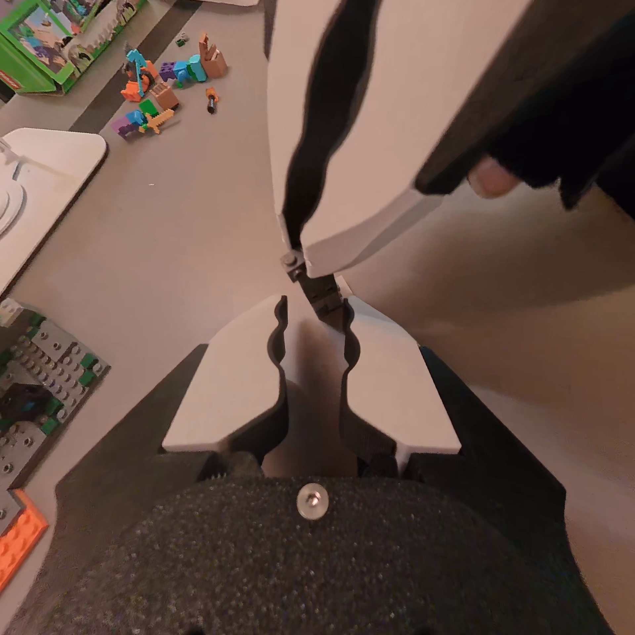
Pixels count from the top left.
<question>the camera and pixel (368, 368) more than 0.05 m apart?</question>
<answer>yes</answer>
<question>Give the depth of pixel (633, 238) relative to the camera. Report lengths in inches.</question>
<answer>approximately 5 in</answer>
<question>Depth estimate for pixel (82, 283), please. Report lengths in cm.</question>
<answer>approximately 20 cm</answer>
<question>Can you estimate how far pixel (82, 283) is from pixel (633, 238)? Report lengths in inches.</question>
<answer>approximately 14 in</answer>
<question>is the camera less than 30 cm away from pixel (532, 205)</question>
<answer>yes</answer>
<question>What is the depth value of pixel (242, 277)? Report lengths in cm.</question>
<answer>approximately 18 cm</answer>
